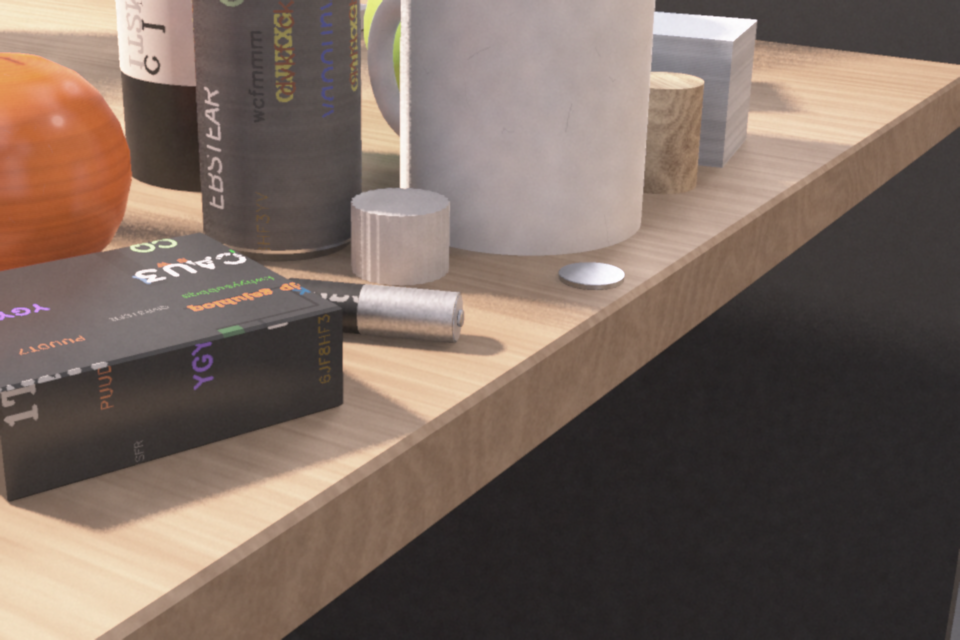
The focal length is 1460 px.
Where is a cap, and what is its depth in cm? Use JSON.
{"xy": [400, 236], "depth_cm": 44.9}
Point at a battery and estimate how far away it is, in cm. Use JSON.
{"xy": [393, 310], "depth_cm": 40.7}
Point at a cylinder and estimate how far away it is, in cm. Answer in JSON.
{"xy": [673, 133], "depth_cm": 54.6}
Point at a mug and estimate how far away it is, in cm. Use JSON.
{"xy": [521, 116], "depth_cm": 46.8}
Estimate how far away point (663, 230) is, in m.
0.513
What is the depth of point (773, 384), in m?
1.046
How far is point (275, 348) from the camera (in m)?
0.353
